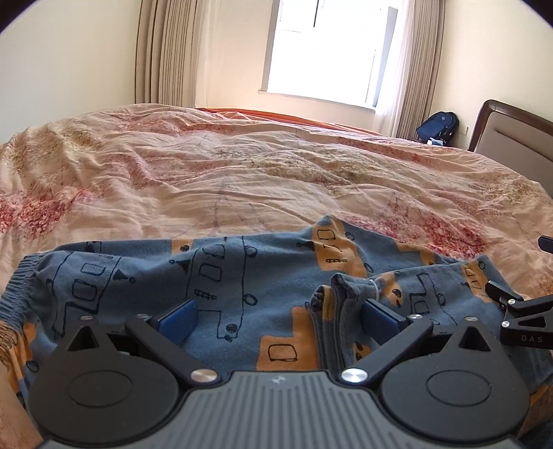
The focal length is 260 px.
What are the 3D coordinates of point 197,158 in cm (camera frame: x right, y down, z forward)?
(-12.5, -12.4, 36.3)

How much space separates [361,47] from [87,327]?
3.696 m

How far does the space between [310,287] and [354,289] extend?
0.125ft

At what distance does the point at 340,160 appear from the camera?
1.337 feet

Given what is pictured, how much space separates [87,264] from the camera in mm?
122

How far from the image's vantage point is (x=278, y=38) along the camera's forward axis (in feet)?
7.923

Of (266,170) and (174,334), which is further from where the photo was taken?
(266,170)

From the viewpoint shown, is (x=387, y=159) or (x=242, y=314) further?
(x=387, y=159)

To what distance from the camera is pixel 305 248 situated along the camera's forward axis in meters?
0.199

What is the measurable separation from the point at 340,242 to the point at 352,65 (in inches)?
136.19

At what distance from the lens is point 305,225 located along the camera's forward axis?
0.792ft

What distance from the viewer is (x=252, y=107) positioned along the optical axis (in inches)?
93.18

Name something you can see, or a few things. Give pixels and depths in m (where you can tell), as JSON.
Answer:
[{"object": "window", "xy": [331, 52]}, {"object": "pants", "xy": [221, 287], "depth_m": 0.165}, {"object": "dark bag", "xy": [437, 126], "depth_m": 1.893}]

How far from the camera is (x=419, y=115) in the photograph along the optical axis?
2270mm

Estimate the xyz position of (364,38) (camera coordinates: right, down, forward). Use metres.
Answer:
(1.110, -2.620, 2.430)

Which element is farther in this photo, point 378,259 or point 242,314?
point 378,259

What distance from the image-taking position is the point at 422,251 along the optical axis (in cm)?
22.5

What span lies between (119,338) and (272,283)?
111mm
